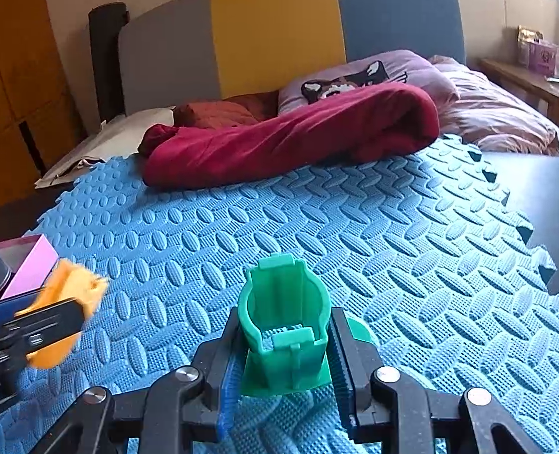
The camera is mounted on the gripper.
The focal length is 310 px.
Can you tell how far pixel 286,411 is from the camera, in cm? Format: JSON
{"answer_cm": 12.5}

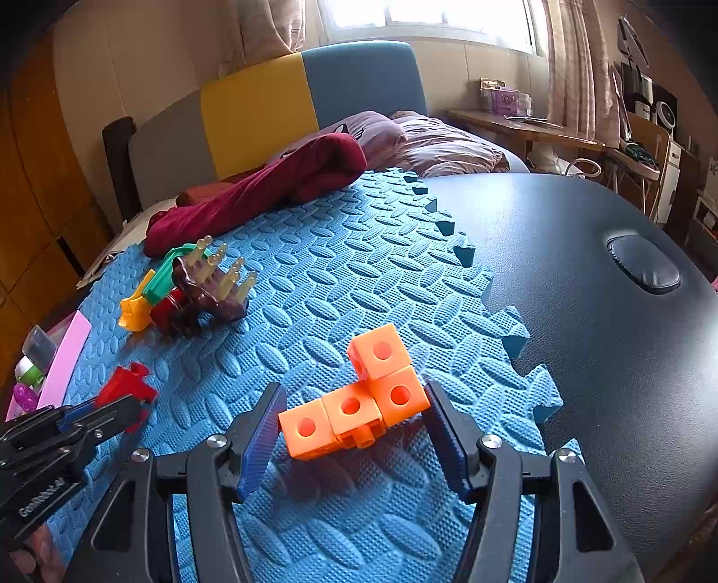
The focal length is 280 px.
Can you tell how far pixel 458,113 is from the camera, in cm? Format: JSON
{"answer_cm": 80.3}

